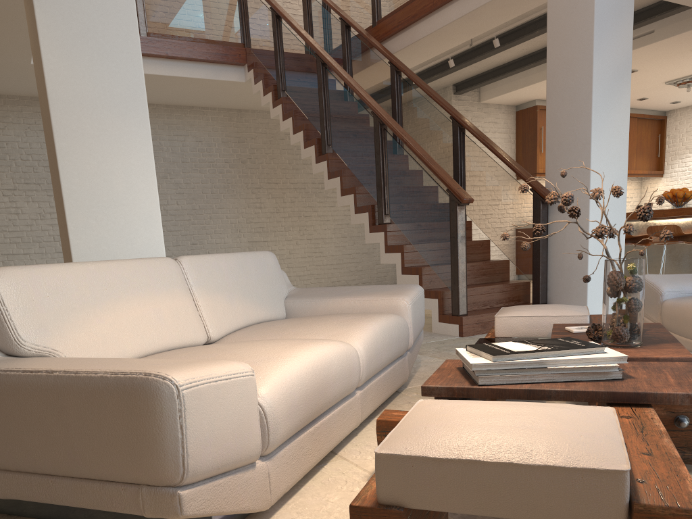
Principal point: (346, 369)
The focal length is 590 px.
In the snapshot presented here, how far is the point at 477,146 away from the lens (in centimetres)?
545

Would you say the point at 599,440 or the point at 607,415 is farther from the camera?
the point at 607,415

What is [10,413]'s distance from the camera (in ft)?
4.48

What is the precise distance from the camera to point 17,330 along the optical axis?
1686mm

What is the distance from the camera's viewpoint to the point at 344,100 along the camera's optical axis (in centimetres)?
565

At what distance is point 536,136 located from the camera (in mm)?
9302

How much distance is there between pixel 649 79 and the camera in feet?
27.5

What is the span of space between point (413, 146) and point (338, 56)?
3.25 metres

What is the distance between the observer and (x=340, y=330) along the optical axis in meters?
2.40

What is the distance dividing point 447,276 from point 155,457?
3798 millimetres

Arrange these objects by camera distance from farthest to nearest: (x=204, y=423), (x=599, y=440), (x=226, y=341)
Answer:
(x=226, y=341)
(x=204, y=423)
(x=599, y=440)

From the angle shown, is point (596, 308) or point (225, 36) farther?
point (225, 36)

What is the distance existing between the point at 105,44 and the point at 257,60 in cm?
521

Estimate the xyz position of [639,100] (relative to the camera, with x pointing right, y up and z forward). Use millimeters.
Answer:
(4820, 4415, 9670)

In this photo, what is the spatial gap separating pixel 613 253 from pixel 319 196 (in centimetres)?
595

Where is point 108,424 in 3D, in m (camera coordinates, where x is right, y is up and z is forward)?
(-0.51, -0.12, 1.27)

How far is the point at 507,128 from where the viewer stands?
9560mm

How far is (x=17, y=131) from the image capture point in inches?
298

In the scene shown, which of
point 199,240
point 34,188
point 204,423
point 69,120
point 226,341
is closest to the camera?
point 204,423

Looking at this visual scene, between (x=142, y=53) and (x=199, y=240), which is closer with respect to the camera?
(x=142, y=53)

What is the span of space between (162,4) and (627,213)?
577 cm

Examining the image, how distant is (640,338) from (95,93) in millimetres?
2605

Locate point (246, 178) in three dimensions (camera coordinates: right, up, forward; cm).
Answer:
(-154, 296, 913)
